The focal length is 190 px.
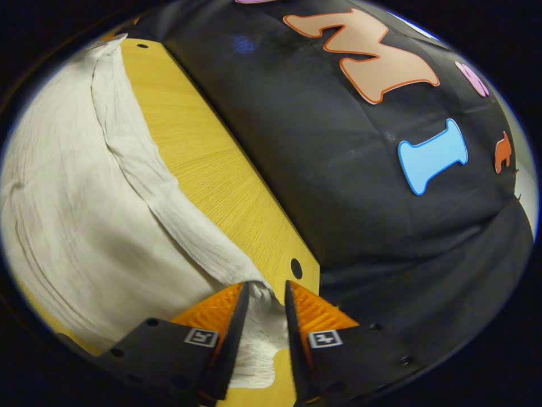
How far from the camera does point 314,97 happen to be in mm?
353

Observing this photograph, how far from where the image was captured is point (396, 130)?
328 mm

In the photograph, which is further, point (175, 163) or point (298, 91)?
point (298, 91)

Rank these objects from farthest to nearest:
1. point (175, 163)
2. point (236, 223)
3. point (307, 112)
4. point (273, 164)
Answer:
1. point (273, 164)
2. point (307, 112)
3. point (236, 223)
4. point (175, 163)

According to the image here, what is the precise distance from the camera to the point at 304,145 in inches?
16.35

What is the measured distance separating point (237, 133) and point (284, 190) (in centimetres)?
22.3

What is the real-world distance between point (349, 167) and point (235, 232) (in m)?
0.32

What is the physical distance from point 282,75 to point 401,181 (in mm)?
432

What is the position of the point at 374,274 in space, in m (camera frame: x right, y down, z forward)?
(0.419, 0.322, 0.594)

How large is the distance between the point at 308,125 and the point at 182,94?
0.33m

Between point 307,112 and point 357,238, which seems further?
point 357,238

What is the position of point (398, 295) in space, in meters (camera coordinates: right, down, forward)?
(0.552, 0.444, 0.532)

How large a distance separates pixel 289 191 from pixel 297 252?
0.20m

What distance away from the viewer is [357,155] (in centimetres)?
39.1

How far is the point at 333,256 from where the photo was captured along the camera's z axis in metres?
0.58

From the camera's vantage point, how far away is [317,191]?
1.527 ft

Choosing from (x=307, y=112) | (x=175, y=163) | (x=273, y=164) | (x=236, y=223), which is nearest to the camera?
(x=175, y=163)

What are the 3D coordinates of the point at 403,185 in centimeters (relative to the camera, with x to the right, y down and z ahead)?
(35.8, -5.7, 38.9)

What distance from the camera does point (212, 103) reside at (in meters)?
0.43

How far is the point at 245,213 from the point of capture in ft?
1.14

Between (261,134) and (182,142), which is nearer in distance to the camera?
(182,142)

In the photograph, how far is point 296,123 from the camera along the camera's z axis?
39.4cm

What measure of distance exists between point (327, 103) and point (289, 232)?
1.314ft
